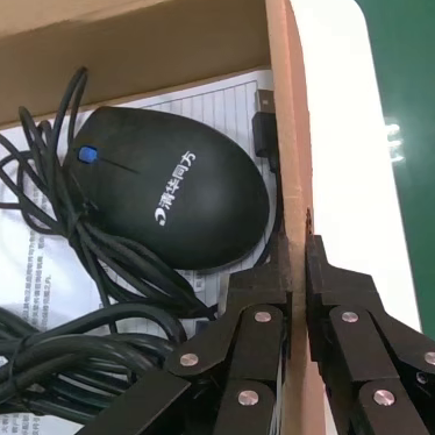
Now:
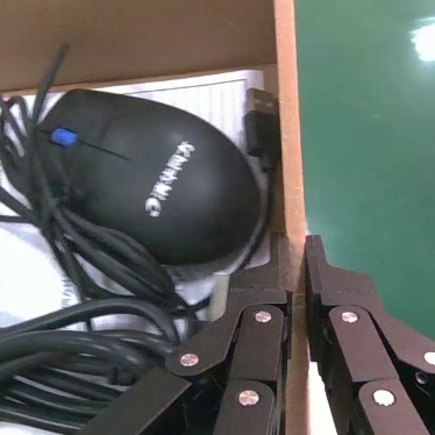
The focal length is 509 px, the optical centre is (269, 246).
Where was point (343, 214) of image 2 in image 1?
out of view
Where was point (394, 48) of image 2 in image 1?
out of view
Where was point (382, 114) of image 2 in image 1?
out of view
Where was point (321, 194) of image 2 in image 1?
[423, 91]
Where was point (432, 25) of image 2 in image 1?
out of view
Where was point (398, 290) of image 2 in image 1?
out of view
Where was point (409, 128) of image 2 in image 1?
out of view
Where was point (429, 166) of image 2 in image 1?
out of view
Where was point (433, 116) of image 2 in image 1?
out of view
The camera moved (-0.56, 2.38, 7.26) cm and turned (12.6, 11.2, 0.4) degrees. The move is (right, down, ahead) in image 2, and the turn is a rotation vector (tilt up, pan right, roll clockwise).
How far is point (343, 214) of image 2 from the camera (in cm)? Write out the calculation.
Same point in image 1: out of view, so can't triangulate
Depth ≈ 98.1 cm
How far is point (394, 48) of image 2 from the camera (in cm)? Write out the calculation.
Same point in image 1: out of view, so can't triangulate
Depth ≈ 117.5 cm
